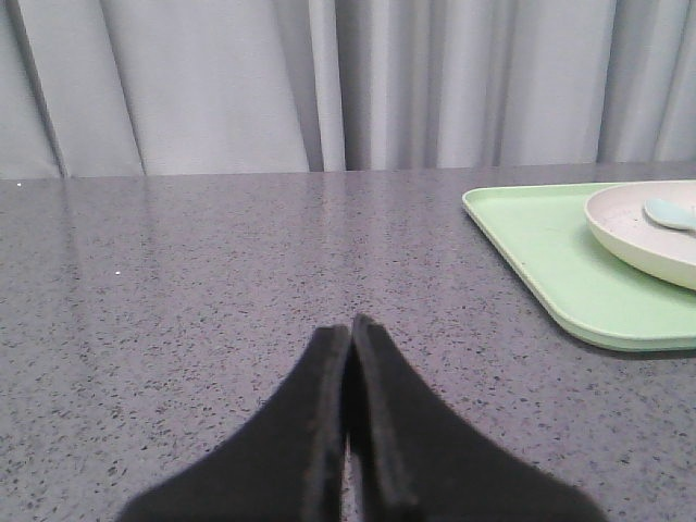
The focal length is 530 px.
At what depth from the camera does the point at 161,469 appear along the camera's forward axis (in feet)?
0.690

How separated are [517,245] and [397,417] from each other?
354 mm

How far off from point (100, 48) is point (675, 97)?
655 millimetres

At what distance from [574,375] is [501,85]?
471 millimetres

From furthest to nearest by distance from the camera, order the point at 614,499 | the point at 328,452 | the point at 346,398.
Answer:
the point at 614,499 → the point at 346,398 → the point at 328,452

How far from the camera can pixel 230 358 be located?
279 millimetres

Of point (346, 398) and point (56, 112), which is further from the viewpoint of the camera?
point (56, 112)

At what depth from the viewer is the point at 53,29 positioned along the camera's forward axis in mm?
565

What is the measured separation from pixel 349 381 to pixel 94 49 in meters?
0.590

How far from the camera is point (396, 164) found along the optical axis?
0.666m

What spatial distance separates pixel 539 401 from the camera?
24.2 cm

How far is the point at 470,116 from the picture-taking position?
636 millimetres

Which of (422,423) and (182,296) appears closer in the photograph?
(422,423)

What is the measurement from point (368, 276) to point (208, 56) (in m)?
0.362

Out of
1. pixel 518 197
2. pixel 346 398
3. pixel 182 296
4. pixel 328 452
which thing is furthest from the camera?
pixel 518 197

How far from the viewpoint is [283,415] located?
0.080 m

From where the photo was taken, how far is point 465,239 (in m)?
0.426

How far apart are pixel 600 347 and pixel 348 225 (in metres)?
0.236

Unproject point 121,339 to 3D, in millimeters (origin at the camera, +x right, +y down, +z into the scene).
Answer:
(-127, 57, 300)

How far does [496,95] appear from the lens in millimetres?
652

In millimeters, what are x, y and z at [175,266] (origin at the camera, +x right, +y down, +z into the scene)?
(-126, 22, 389)

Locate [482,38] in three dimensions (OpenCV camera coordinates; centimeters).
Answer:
(15.1, -22.4, 60.7)

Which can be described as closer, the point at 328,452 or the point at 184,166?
the point at 328,452
